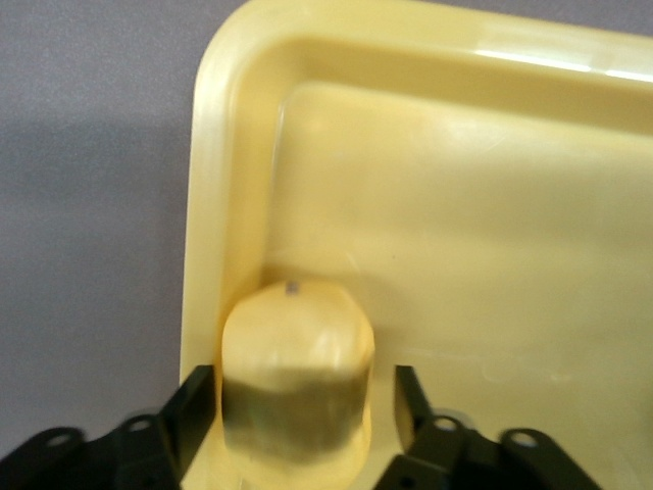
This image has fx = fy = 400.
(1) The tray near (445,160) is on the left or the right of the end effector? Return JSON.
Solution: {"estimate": "right"}
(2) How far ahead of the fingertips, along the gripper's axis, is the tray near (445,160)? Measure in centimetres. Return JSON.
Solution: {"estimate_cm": 0.8}
